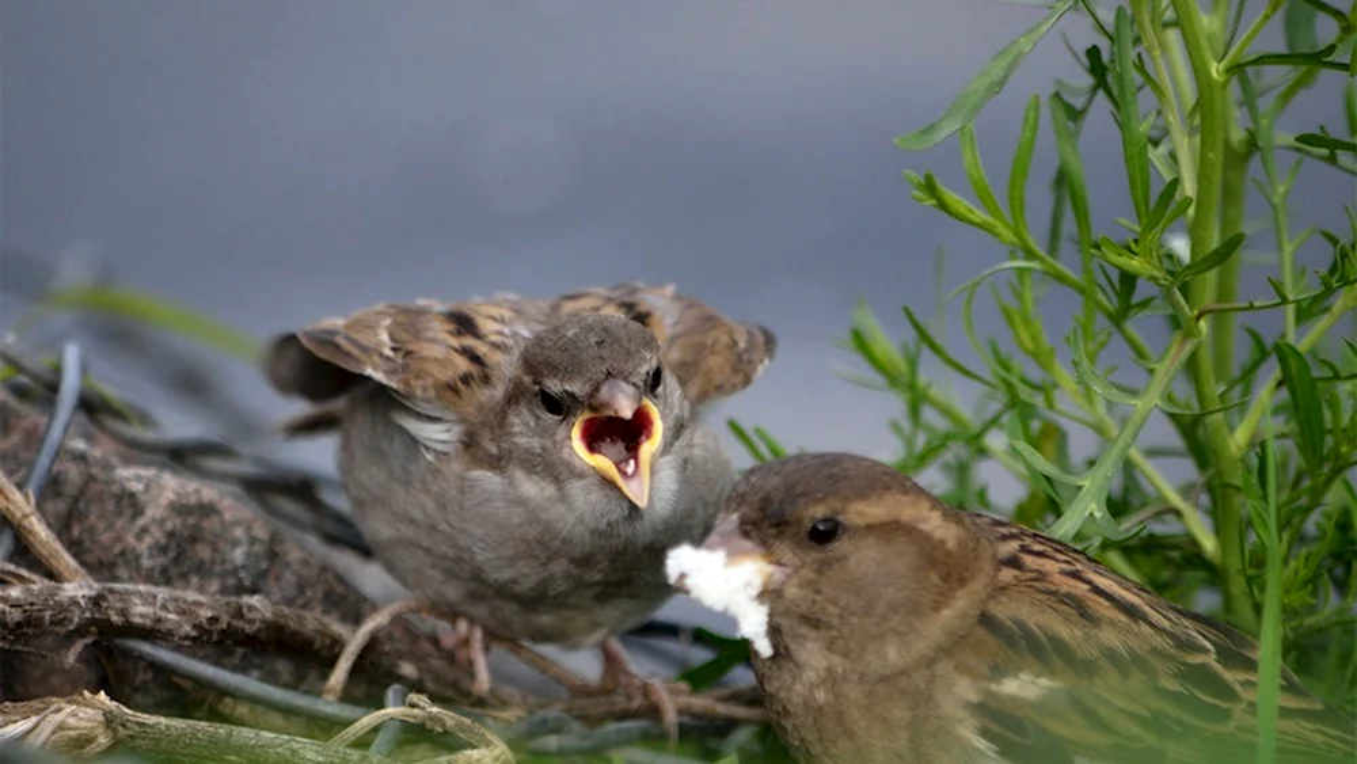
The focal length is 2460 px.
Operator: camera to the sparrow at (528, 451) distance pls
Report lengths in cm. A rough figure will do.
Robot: 50 cm
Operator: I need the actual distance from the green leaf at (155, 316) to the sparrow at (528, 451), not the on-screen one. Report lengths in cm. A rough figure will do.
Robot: 13 cm
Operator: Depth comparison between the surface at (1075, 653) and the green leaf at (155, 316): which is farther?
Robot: The green leaf at (155, 316)
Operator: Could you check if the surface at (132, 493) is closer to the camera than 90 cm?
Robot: Yes
